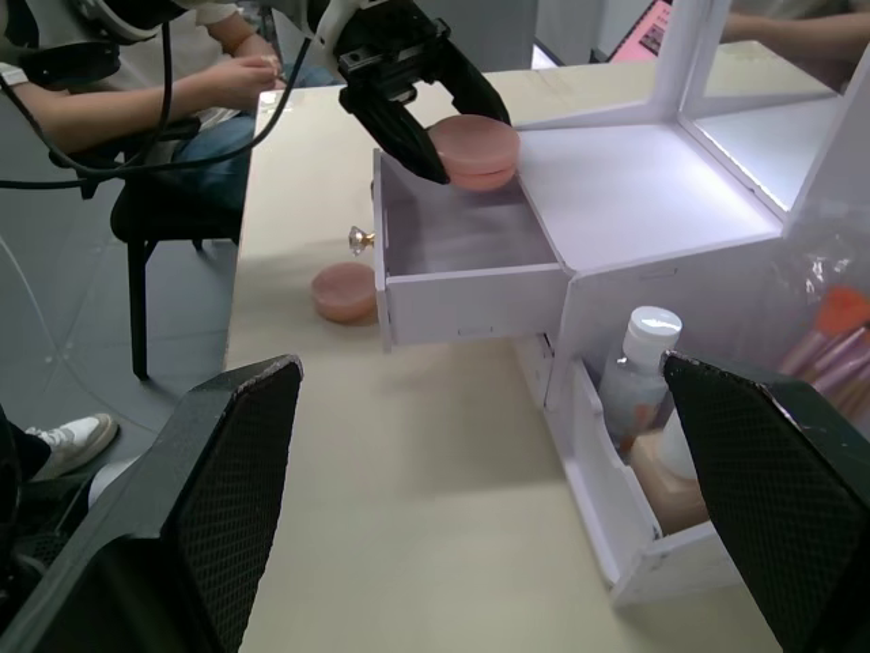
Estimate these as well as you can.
Need depth of the cap at 654,327 from the camera. (Unit: centimetres)
24 centimeters
Give me the width of the cap at 654,327, please. (Unit: centimetres)
2 centimeters
How much is the distance from the beige bottle at 662,465 to the cap at 654,327? (Unit: centimetres)
6 centimeters
From where this photo was taken, how far away is the beige bottle at 662,465? (Unit: centimetres)
23 centimeters
